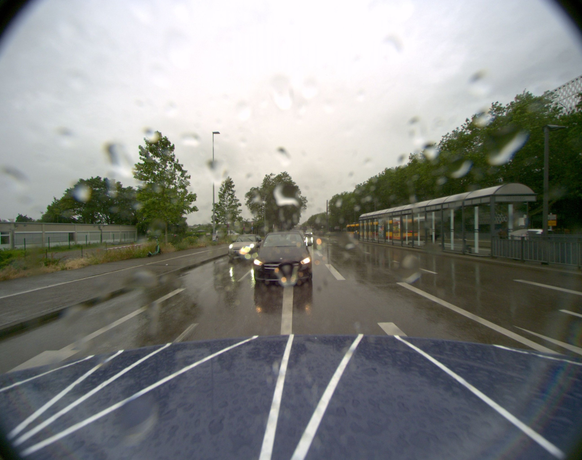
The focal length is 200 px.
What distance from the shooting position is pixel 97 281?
673 centimetres

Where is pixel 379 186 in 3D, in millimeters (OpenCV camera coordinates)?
(23858, -12406, 55677)

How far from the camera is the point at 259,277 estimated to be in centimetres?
554

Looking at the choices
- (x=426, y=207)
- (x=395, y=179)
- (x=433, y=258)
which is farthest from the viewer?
(x=395, y=179)

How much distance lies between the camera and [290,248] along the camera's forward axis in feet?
25.0

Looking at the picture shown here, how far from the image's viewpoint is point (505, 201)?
8437 mm

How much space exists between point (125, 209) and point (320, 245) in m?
56.9

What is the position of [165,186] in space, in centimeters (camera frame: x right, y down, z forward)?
(-928, -334, 1496)

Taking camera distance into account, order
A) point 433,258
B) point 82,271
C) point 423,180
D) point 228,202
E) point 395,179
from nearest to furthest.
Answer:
point 82,271
point 433,258
point 228,202
point 423,180
point 395,179

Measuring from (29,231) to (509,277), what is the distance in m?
52.0

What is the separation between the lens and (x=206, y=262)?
1106cm

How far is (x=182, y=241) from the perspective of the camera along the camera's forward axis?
1733 cm

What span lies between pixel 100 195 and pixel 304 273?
66.3 m

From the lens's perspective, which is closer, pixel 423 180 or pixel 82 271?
pixel 82 271

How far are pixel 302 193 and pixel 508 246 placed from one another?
2079 inches

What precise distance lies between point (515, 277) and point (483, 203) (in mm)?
3220

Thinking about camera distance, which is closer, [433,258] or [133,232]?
[433,258]

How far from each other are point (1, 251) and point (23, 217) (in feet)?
242

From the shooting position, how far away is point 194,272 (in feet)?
29.2

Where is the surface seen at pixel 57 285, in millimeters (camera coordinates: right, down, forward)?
(-7149, 1630, 6232)

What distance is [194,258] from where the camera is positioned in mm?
12204

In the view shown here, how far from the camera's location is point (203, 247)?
18.8 metres

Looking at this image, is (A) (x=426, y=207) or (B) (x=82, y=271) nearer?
(B) (x=82, y=271)
